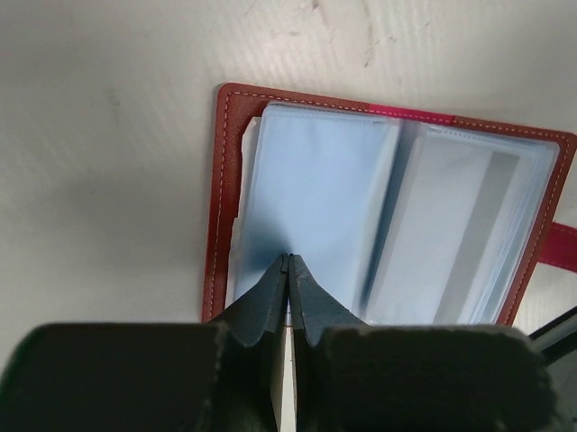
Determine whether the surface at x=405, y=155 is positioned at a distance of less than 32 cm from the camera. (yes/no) Yes
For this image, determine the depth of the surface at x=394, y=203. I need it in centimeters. 15.6 cm
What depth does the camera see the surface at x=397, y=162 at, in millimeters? 149 mm
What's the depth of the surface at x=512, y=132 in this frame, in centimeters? 16.6 cm
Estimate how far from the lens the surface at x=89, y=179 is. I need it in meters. 0.120 m
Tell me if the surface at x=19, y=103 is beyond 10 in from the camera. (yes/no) No
